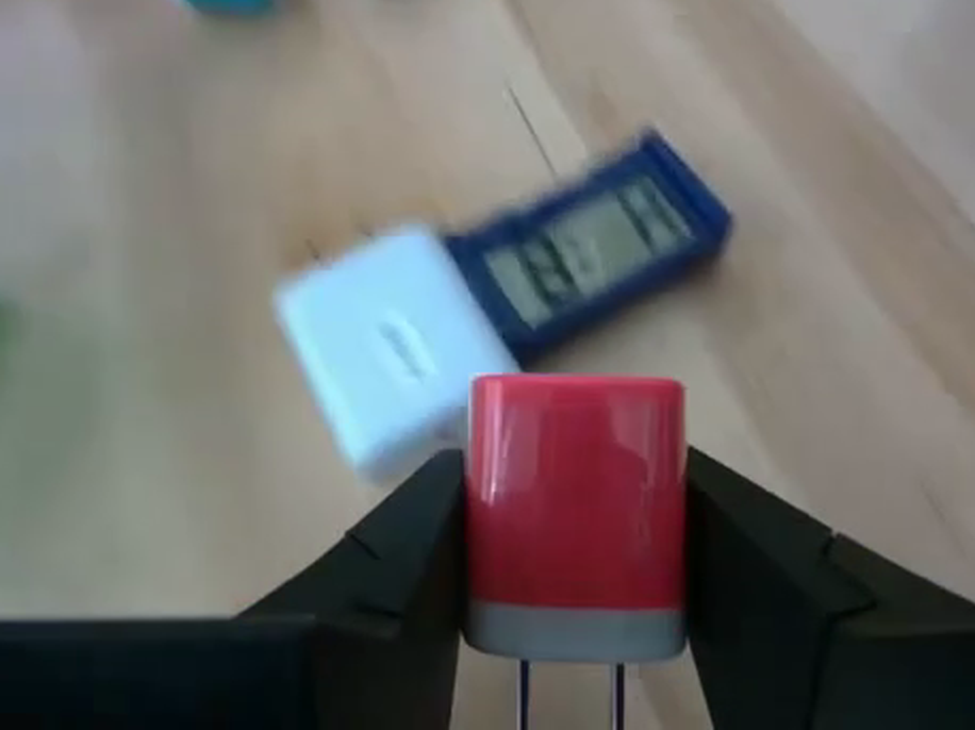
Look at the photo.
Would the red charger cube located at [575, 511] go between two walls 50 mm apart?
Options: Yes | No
Yes
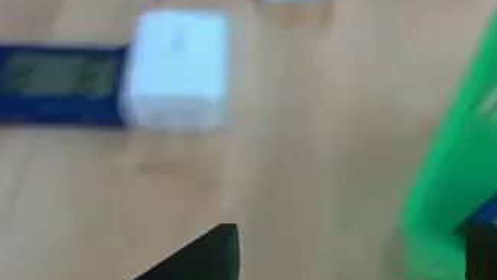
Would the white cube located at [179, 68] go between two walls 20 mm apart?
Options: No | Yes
No
